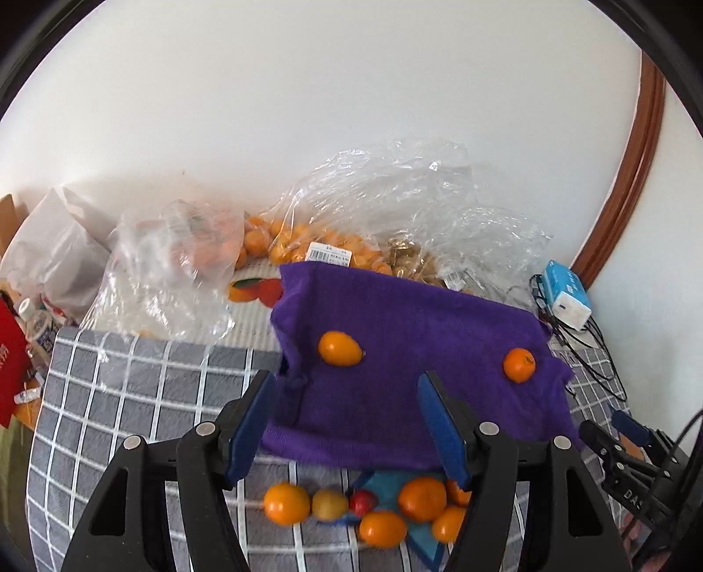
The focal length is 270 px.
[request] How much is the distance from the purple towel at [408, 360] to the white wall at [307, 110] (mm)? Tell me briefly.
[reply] The distance from the purple towel at [408, 360] to the white wall at [307, 110] is 342 mm.
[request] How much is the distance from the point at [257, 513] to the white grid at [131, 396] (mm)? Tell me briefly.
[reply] The distance from the point at [257, 513] to the white grid at [131, 396] is 155 mm.
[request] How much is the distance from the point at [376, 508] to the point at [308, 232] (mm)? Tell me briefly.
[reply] The distance from the point at [376, 508] to the point at [308, 232] is 317 mm.
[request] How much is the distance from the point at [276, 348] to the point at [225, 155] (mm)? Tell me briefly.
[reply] The distance from the point at [276, 348] to the point at [225, 155] is 288 mm.
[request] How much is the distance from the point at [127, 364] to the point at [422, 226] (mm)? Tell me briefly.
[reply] The distance from the point at [127, 364] to the point at [422, 226] is 412 mm.
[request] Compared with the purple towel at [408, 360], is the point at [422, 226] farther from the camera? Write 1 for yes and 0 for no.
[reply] 1
